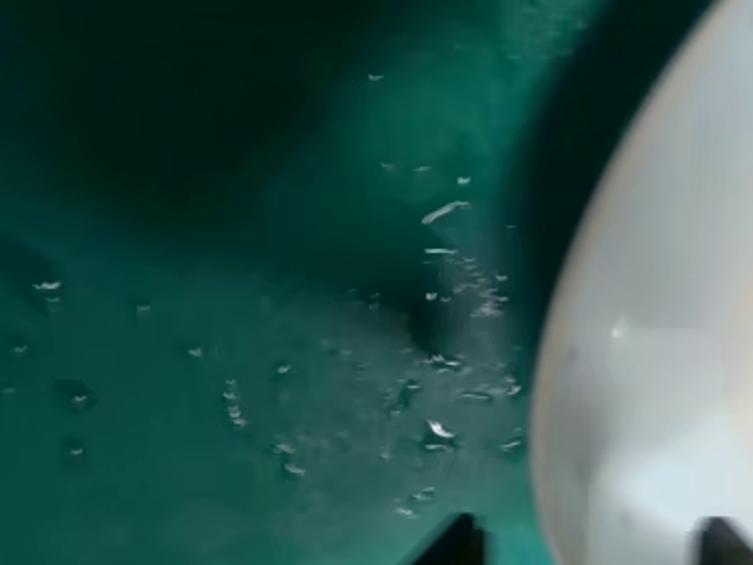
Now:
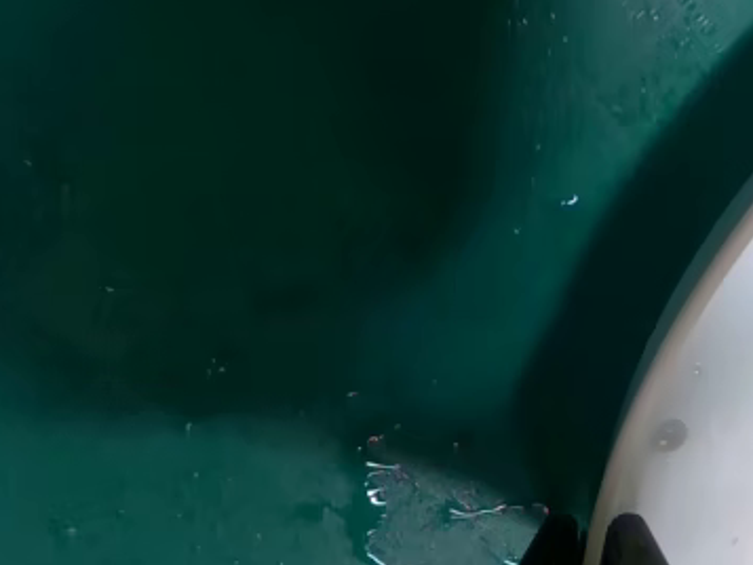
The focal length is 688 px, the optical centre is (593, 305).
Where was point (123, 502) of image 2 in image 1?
[194, 281]
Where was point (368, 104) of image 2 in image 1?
out of view
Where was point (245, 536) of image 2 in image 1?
[309, 319]
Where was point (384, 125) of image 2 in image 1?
out of view
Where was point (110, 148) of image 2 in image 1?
out of view
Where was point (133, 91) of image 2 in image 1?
out of view
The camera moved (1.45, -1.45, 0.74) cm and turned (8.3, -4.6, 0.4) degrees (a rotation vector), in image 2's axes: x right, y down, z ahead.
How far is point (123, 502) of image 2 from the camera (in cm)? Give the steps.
Match in image 1: (194, 281)
Lens distortion: small
With the camera's turn undone = (194, 281) rotated by (-8.3, 4.6, -0.4) degrees = (263, 382)
Shift in x = 263 - 123 = 140 px
Pixels from centre = 263 - 593 = -330 px
Depth = (focal length * move right - pixels from centre * move ahead) / shift = (688 * 1.45 - (-330) * 0.74) / 140 = (997.6 - (-244.2)) / 140 = 1241.8 / 140 = 8.9 cm
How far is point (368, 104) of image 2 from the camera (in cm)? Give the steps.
Match in image 1: out of view, so can't triangulate
Depth by eye: about 7.2 cm
